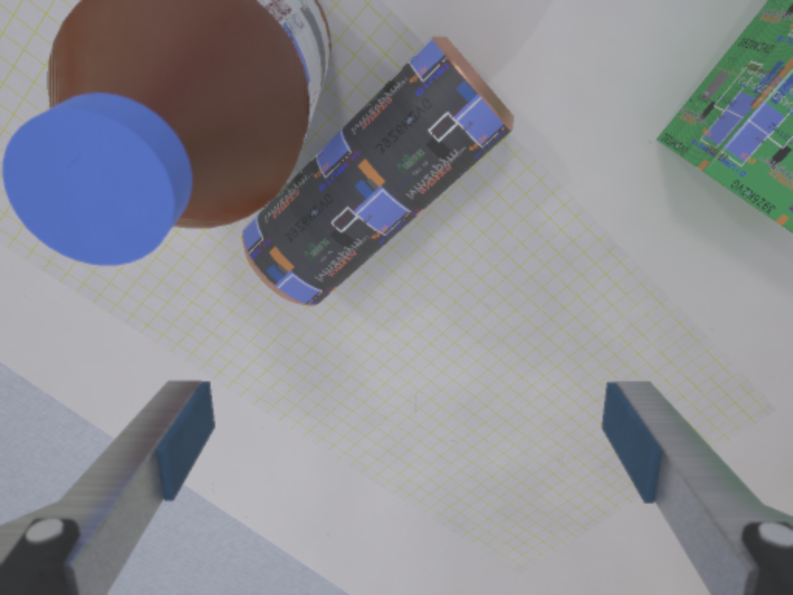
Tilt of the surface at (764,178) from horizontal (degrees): 0
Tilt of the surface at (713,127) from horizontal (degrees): 90
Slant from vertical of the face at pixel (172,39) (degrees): 27
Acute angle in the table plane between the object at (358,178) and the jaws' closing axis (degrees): 43
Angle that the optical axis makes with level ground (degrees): 60
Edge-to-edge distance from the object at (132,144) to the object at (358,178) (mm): 17
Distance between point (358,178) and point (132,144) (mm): 160
